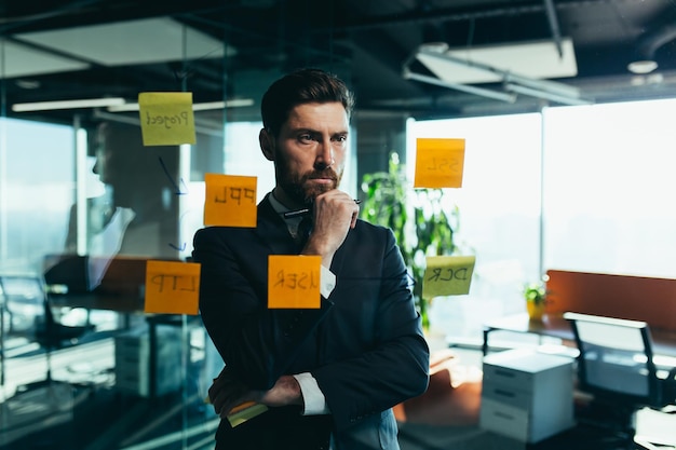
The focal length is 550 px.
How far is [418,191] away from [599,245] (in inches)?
31.4

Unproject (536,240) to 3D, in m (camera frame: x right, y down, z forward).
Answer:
(1.61, 0.12, 4.46)

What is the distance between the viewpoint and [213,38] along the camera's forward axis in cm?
306

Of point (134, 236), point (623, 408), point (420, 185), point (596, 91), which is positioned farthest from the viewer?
point (134, 236)

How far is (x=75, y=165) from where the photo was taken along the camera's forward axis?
150 inches

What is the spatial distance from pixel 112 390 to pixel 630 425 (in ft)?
9.65

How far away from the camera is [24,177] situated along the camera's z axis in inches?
150

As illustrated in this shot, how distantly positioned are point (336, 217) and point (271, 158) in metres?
0.26

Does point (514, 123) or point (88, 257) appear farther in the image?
point (88, 257)

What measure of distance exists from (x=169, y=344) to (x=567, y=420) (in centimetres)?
251

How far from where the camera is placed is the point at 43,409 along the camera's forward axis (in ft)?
10.8

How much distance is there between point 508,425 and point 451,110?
1543 millimetres

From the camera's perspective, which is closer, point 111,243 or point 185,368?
point 185,368

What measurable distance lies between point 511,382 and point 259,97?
183 centimetres

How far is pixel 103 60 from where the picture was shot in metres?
4.73

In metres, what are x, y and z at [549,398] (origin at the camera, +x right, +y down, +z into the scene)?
(1.02, 0.84, 2.64)

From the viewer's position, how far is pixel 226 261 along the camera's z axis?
1116 mm

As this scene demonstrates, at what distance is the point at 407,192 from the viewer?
317cm

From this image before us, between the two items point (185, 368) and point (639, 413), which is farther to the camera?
point (185, 368)

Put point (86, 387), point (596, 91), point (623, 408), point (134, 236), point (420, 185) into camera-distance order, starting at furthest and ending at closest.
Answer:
point (134, 236) > point (86, 387) > point (623, 408) > point (596, 91) > point (420, 185)

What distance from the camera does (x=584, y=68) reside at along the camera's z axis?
237cm

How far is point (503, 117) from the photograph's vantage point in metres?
2.19

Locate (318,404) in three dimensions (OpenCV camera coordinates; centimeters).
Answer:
(-4, 34, 103)
